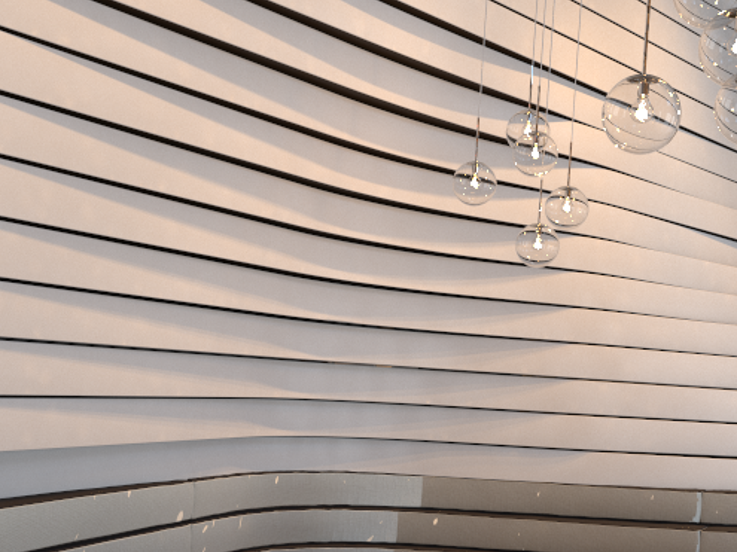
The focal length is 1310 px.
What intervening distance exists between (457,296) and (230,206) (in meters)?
1.86

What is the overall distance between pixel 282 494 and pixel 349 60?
6.83 feet

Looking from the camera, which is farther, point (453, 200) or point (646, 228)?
point (646, 228)

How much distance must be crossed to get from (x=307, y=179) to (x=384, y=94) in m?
0.48

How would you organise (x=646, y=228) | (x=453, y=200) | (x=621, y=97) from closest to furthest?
(x=621, y=97), (x=453, y=200), (x=646, y=228)

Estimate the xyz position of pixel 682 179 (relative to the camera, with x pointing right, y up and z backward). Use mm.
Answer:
(1764, 541, -7375)

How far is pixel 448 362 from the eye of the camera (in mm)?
6400

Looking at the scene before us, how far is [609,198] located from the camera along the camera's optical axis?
22.1 ft

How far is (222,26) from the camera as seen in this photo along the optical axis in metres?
4.70

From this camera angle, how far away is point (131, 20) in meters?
4.41

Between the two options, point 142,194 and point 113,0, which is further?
point 142,194

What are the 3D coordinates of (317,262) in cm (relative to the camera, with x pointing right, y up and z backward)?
(-21, 5, -569)

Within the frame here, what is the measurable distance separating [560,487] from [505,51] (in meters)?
2.16

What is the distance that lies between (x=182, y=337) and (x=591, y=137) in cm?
257

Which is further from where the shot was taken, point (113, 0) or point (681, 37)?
point (681, 37)

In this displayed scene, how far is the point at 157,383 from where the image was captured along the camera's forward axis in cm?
496

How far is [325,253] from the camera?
5730 mm

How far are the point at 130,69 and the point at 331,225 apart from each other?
1421mm

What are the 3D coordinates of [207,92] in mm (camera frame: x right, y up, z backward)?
(-559, 634, -4726)

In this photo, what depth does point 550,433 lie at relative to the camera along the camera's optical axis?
6537mm

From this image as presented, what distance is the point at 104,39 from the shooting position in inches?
170

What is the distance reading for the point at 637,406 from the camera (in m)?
6.67

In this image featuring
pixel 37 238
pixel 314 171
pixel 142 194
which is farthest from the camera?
pixel 314 171
